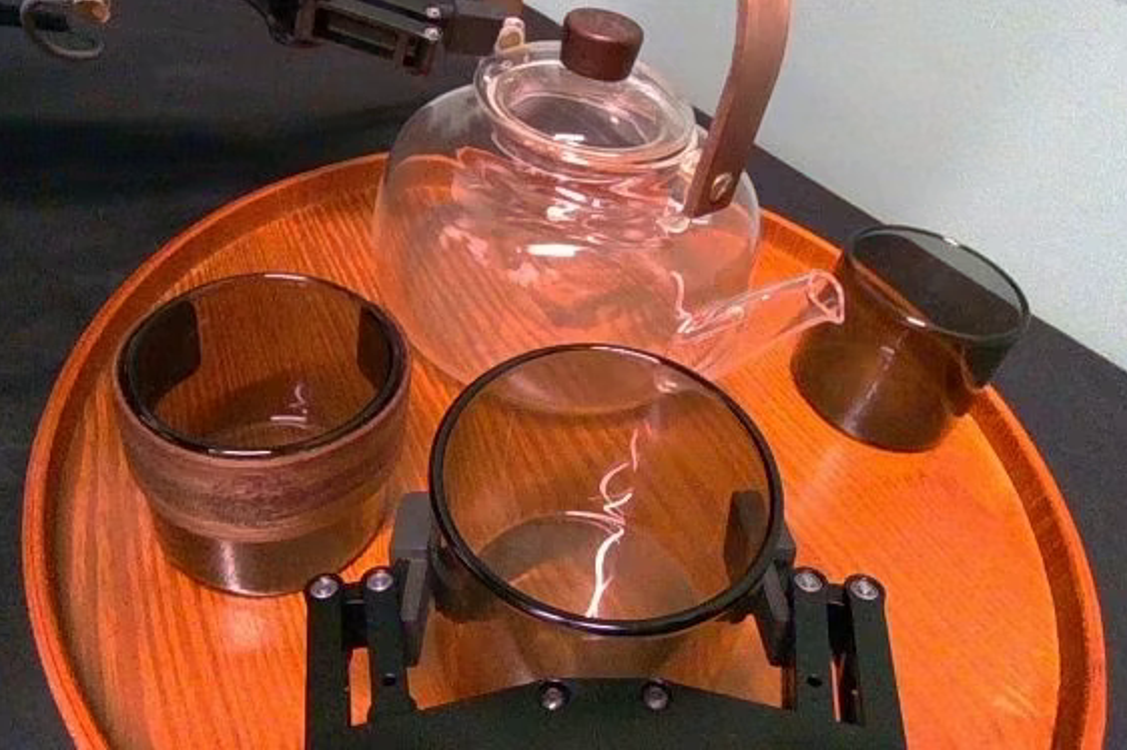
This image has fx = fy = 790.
Planning a pinch grasp on the brown cup located at column 263, row 384: how wide is it, in centimeters? Digits only.
Answer: 6.3
checking depth order, the tray or the brown cup located at column 263, row 384 nearer the camera?
Answer: tray
